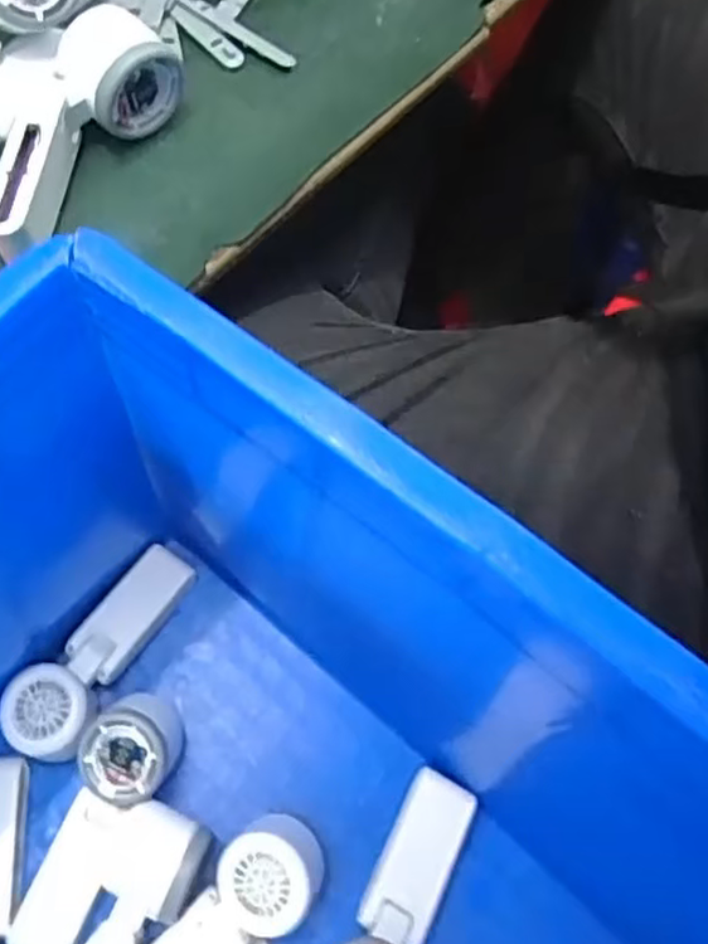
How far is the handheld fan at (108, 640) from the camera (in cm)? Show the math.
Opposite edges: (162, 545), (19, 755)
Real size ≈ 18.1 cm
Size in the image = √((162 − 19)² + (755 − 545)²) = 254 px
Focal length ≈ 820 px
Distance from the camera = focal length × real size / size in the image = 820 × 18.1 / 254 = 58.4 cm
